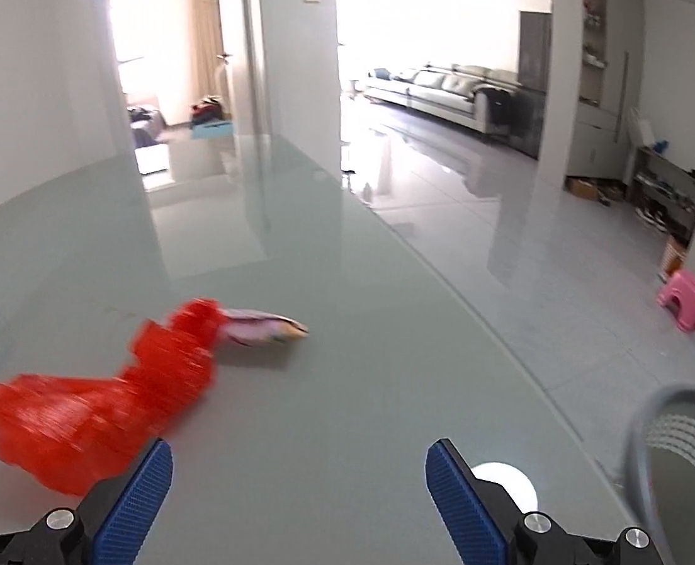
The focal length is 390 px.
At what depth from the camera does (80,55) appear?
4.483 feet

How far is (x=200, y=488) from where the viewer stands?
0.183m

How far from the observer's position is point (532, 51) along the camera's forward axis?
10.807 feet

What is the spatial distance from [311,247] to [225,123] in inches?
132.17

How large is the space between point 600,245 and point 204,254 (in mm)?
2613

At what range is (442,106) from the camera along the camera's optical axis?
4.564 metres

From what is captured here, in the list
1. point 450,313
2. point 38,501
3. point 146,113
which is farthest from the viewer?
point 146,113

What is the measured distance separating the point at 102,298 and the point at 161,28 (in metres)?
5.830

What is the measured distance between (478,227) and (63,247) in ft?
7.155

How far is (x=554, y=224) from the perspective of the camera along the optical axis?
94.24 inches

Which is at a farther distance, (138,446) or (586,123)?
(586,123)

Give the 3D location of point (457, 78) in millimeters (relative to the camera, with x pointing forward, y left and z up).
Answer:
(4727, -1586, 2879)

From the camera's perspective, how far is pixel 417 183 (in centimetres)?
281.6

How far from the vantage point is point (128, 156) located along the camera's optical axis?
82.8cm

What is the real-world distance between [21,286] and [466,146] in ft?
13.890

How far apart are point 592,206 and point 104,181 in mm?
3440

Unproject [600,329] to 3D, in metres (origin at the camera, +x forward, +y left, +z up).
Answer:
(1.505, -1.184, -0.164)

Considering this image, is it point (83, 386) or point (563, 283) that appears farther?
point (563, 283)

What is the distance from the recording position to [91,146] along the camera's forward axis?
1628 millimetres

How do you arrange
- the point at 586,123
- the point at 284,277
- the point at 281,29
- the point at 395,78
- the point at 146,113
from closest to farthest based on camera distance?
1. the point at 284,277
2. the point at 281,29
3. the point at 586,123
4. the point at 146,113
5. the point at 395,78

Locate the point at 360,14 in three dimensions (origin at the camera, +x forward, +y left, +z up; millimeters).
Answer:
(5362, -369, 4541)

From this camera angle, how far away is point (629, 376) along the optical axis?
126.6 cm

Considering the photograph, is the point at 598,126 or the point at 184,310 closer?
the point at 184,310
